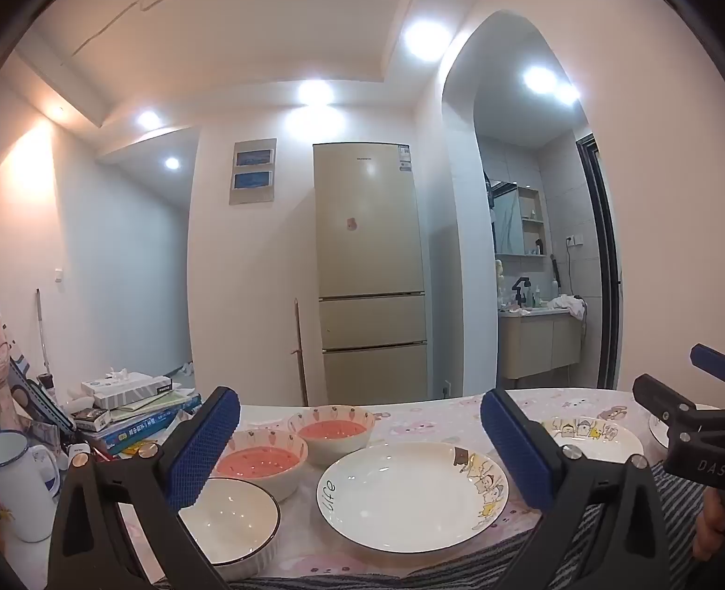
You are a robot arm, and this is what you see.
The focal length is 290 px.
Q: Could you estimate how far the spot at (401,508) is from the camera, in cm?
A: About 24.3cm.
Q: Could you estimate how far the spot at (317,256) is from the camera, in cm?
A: About 133.8cm.
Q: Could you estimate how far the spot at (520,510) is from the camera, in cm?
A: About 20.0cm.
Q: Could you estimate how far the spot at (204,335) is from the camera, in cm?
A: About 169.1cm.
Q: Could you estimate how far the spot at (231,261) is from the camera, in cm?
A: About 173.3cm.
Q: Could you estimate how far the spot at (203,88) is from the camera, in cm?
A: About 141.7cm.
